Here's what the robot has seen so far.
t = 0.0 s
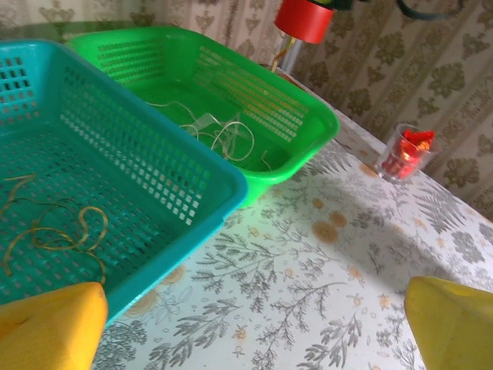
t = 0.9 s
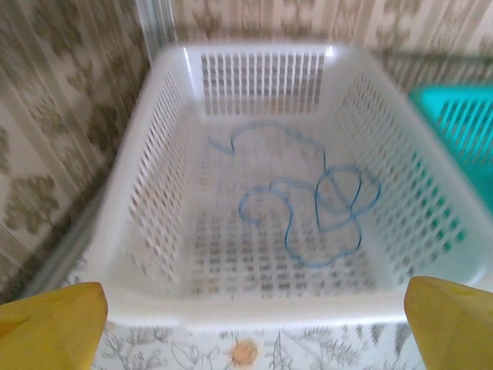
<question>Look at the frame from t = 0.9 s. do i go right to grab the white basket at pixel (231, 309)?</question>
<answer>nope</answer>
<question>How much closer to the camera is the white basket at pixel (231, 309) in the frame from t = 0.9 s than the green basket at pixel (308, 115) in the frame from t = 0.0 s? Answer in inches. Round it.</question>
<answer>13 in</answer>
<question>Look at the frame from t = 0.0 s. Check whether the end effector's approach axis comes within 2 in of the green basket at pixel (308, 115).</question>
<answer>nope</answer>
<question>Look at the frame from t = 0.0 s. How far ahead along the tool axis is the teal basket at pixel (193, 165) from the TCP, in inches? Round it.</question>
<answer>9 in</answer>
